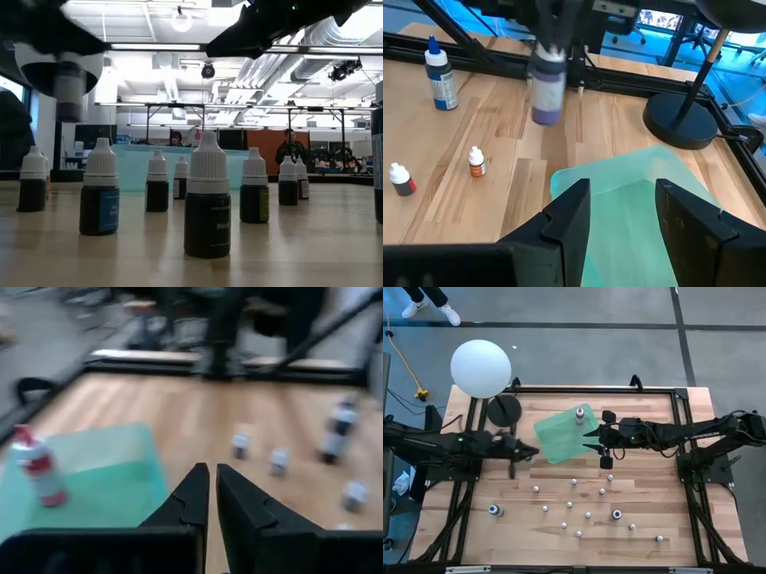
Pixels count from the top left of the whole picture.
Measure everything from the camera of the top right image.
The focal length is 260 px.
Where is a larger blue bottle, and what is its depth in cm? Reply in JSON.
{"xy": [436, 76], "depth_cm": 38.7}
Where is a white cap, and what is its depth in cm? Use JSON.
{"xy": [550, 53], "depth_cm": 22.1}
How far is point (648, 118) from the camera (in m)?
0.51
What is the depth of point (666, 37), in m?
3.42
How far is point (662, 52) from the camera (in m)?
3.06
